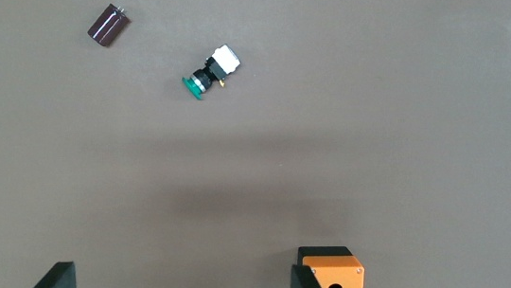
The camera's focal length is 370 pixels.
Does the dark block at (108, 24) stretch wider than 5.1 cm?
No
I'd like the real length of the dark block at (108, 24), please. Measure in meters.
0.055 m
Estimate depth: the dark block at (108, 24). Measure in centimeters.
48.4 cm
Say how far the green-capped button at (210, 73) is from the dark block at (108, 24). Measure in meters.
0.150 m
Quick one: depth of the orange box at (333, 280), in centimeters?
50.0 cm
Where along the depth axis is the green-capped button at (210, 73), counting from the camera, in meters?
0.493 m
